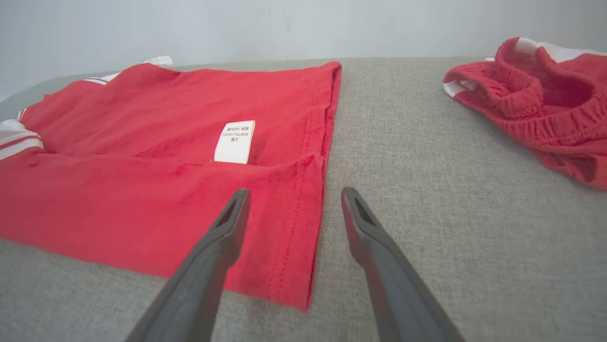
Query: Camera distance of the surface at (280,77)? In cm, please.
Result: 27.4 centimetres
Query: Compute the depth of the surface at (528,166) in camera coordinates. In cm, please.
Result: 15.1 centimetres
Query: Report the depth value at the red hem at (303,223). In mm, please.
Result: 141 millimetres
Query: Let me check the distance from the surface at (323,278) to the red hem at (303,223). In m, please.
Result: 0.033 metres
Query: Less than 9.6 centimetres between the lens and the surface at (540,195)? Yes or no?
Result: no
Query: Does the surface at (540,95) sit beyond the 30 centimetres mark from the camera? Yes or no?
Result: no
